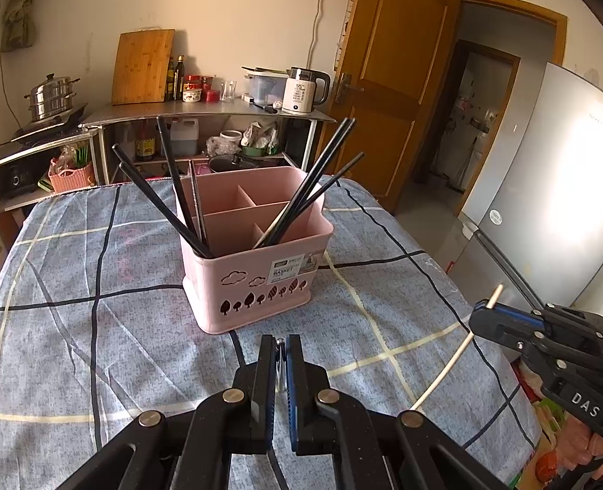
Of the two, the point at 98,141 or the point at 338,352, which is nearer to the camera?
the point at 338,352

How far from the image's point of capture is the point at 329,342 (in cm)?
30.0

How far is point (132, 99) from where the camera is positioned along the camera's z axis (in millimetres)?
1103

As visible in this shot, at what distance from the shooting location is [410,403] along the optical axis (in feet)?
0.822

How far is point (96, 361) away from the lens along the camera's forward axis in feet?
0.665

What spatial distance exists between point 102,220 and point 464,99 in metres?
3.910

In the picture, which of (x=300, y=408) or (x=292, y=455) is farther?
(x=292, y=455)

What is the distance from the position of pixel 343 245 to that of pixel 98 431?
1.410 ft

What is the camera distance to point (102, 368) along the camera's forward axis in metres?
0.200

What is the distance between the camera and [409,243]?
50.1 cm

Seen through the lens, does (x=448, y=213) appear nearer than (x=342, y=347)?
No

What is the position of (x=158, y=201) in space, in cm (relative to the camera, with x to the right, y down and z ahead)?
(-9.1, -3.0, 15.6)

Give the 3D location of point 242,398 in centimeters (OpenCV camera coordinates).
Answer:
(-1.8, 4.8, 7.3)

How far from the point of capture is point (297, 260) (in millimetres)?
280

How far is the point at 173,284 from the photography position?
313 mm

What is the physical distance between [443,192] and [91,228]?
370.2 centimetres

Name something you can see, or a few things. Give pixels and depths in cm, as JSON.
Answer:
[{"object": "pink basket", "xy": [259, 273], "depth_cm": 25.8}, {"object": "table", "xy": [66, 339], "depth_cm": 20.6}]

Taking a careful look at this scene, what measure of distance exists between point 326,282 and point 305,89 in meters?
1.093
